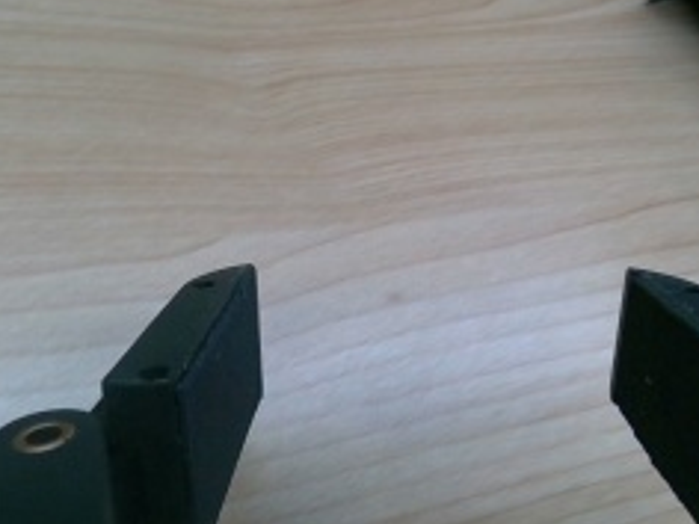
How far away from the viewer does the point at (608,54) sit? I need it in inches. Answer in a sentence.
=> Seen from the camera, the point at (608,54) lies at a depth of 8.4 inches.
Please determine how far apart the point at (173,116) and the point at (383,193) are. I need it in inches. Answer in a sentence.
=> Between the point at (173,116) and the point at (383,193), the distance is 2.2 inches.
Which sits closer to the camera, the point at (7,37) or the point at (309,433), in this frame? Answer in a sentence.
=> Looking at the point at (7,37) and the point at (309,433), what sits nearer the lens is the point at (309,433).
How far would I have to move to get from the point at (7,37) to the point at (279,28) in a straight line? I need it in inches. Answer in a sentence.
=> The distance separating the point at (7,37) and the point at (279,28) is roughly 2.8 inches.
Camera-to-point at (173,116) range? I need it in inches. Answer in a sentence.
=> The distance between the lens and the point at (173,116) is 6.5 inches.
